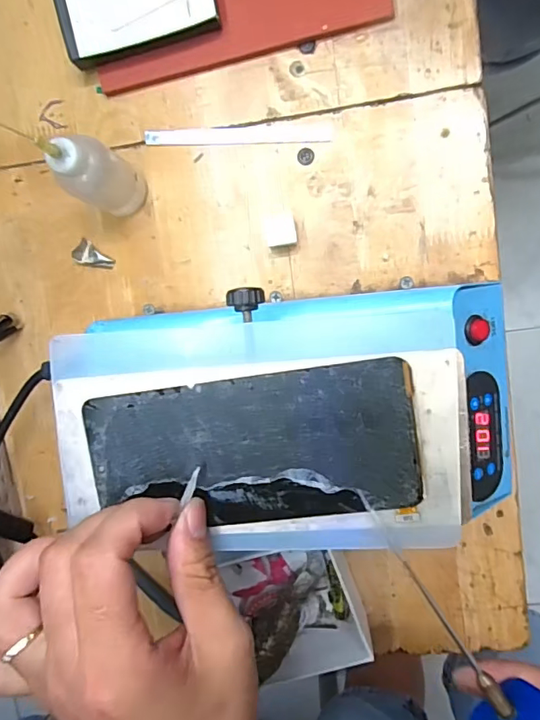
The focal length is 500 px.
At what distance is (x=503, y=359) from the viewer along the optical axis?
0.29 metres

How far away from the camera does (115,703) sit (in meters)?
0.18

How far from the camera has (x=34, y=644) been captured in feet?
0.66

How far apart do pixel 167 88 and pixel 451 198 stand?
203mm

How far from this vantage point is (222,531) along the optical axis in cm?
23.5

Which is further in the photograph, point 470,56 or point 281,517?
point 470,56

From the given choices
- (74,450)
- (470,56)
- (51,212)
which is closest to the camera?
(74,450)

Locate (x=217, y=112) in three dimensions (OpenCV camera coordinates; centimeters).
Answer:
(-3.6, -16.8, 33.9)

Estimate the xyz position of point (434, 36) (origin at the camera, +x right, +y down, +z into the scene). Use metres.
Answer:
(0.104, -0.205, 0.315)

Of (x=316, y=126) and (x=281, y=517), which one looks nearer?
(x=281, y=517)

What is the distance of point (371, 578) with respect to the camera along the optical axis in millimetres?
364

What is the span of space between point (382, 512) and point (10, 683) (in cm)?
17.3

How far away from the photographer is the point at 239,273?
0.35 metres

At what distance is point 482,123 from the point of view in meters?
0.32

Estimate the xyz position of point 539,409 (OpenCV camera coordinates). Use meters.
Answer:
(0.542, 0.100, 1.001)

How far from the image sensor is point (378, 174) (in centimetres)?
33.2

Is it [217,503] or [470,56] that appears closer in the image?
[217,503]

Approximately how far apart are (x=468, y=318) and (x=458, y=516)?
11.2cm

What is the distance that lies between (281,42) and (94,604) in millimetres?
335

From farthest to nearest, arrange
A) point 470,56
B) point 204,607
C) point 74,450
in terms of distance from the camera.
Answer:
point 470,56, point 74,450, point 204,607

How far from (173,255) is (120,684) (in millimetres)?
262

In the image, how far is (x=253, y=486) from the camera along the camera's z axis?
0.23 metres

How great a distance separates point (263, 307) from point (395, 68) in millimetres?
183
